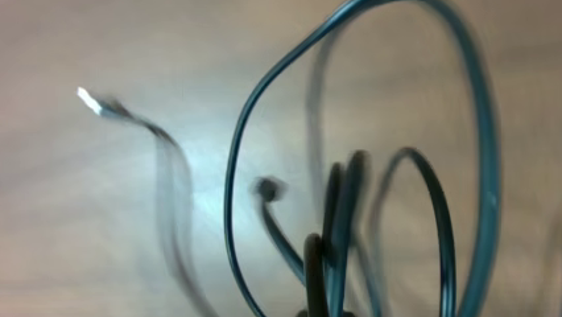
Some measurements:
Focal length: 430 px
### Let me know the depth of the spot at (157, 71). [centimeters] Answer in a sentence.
The spot at (157, 71) sits about 32.6 centimetres away.

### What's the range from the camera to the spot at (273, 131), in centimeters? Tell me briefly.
Somewhere near 27.6 centimetres.

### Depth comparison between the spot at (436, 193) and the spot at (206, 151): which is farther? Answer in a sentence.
The spot at (206, 151) is the farther one.

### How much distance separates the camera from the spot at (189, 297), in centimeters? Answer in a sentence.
It's roughly 28.9 centimetres from the lens.

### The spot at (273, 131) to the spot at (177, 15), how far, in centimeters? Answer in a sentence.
It's about 12.1 centimetres.

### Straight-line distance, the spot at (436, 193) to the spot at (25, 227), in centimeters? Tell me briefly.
Looks like 32.8 centimetres.

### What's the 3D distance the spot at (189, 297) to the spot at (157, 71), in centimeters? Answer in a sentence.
The distance is about 16.2 centimetres.

